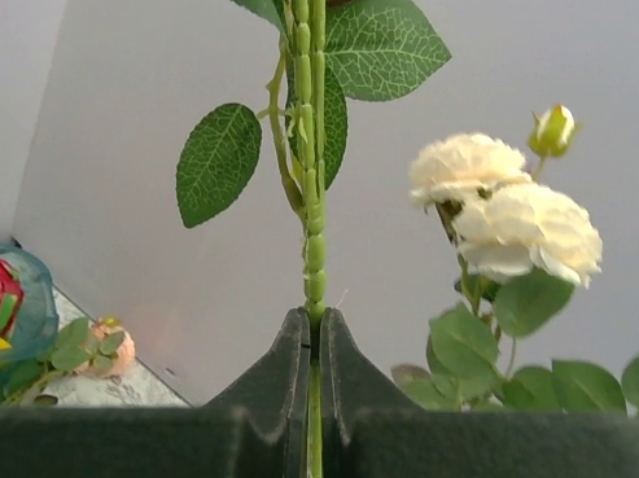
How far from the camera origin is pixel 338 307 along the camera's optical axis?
63.3 cm

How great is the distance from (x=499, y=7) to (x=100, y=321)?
647 mm

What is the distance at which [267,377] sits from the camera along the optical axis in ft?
0.302

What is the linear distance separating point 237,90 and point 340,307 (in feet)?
1.021

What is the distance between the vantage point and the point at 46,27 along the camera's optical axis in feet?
2.526

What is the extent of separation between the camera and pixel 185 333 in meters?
0.743

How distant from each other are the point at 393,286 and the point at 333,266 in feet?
0.261

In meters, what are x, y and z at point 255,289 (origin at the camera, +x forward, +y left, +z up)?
(0.684, 0.085, -0.068)

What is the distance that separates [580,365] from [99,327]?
63.0 cm

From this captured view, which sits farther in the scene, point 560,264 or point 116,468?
point 560,264

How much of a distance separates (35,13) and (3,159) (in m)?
0.236

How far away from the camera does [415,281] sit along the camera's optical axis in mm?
589

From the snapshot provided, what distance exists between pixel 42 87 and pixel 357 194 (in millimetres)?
561

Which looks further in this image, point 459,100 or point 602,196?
point 459,100

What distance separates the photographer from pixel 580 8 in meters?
0.491

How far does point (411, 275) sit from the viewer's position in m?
0.590

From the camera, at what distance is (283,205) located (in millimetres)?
655

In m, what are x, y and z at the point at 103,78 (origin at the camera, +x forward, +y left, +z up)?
(0.767, 0.324, 0.240)

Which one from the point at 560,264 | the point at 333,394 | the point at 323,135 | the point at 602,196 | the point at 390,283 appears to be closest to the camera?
the point at 333,394

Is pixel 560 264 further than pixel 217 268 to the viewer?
No

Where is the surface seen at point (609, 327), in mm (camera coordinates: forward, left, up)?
(506, -293, -89)

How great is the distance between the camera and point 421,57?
0.133 metres

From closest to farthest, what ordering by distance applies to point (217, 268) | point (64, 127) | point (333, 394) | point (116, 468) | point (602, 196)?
1. point (116, 468)
2. point (333, 394)
3. point (602, 196)
4. point (217, 268)
5. point (64, 127)
